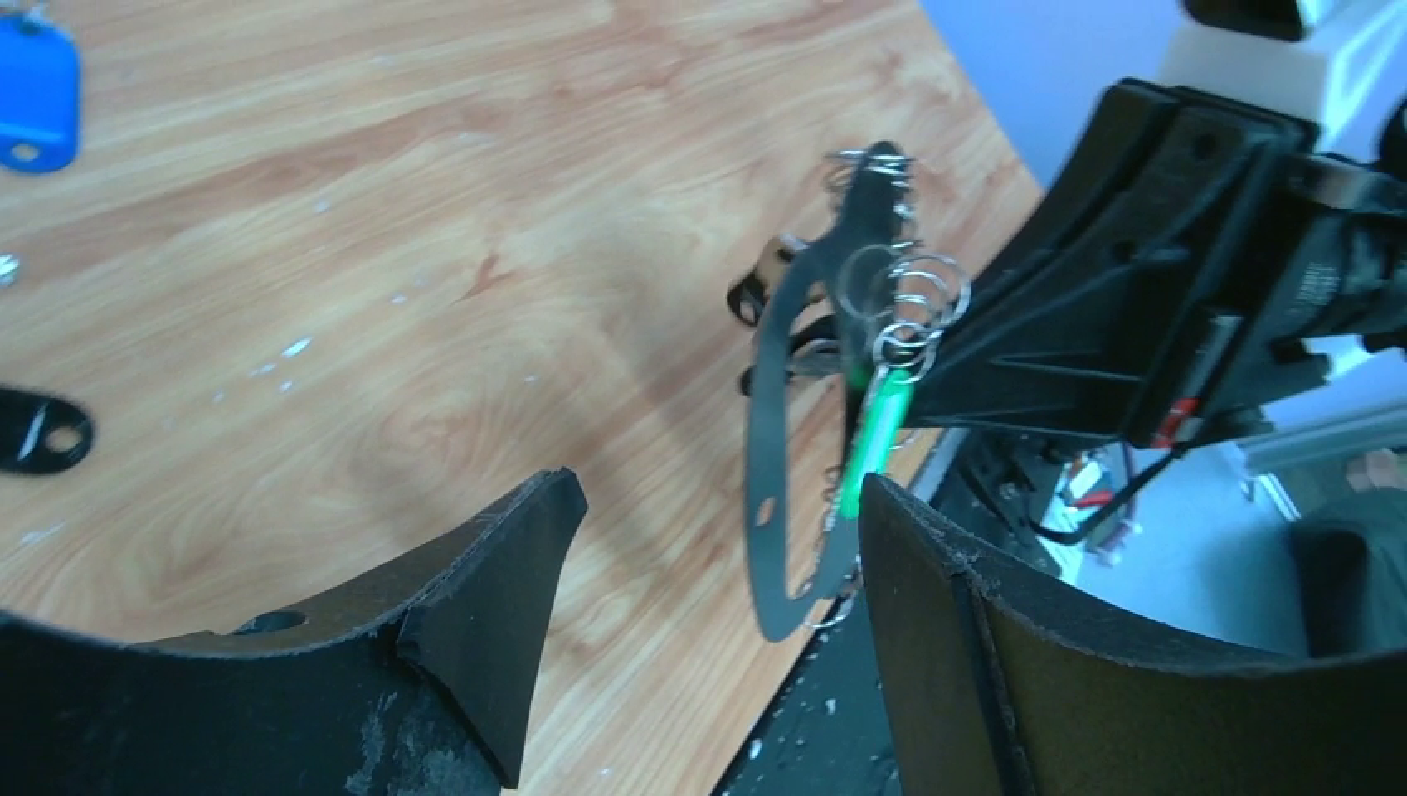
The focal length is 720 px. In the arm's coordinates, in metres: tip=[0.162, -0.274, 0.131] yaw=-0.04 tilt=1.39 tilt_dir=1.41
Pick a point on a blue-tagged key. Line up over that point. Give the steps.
Blue-tagged key: pixel (42, 95)
Going straight down, the gripper lands at: (503, 590)
Error right in the image ≈ -0.158 m
Error up in the image ≈ 0.119 m
Image right, in the arm's axes = (cos(yaw), sin(yaw)) = (cos(-0.04), sin(-0.04)) = (0.999, -0.040)
Image up, in the arm's axes = (-sin(yaw), cos(yaw)) = (0.040, 0.999)
Move = error right · image right + error up · image up = -0.158 · (0.999, -0.040) + 0.119 · (0.040, 0.999) = (-0.153, 0.125) m
Goal = tip + move = (0.162, -0.274) + (-0.153, 0.125) = (0.009, -0.149) m
Distance to move = √((-0.153)² + 0.125²) = 0.198 m
Lined up to begin with (within 0.02 m)? 0.198 ≥ 0.02, so no
